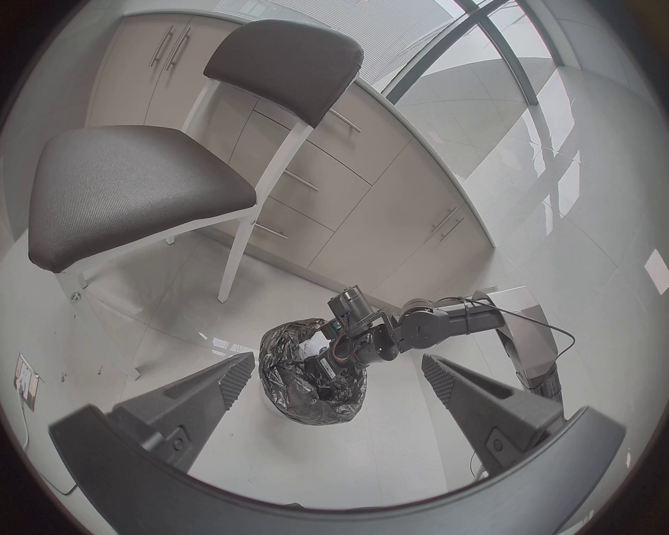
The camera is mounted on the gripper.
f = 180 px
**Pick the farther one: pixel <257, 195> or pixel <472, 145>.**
Pixel <472, 145>.

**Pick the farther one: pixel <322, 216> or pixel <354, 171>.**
Pixel <322, 216>.

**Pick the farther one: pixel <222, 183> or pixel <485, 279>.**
Pixel <485, 279>.

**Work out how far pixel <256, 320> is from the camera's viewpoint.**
About 61 centimeters.

